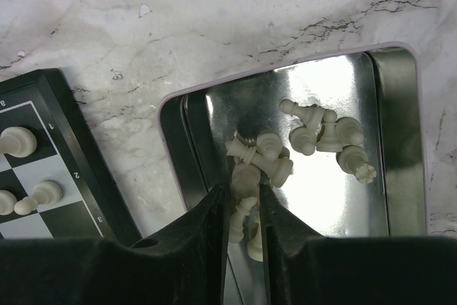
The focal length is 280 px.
Is the target, the board at (30, 101), left or right of where the fingers are?
Hmm, left.
Give the distance from the end effector fingertips to the silver tray at (359, 82). Report lengths in centimetres.
9.2 cm, roughly.
What's the camera depth reading for the board at (30, 101)? Report lengths in centimetres.
15.4 cm.
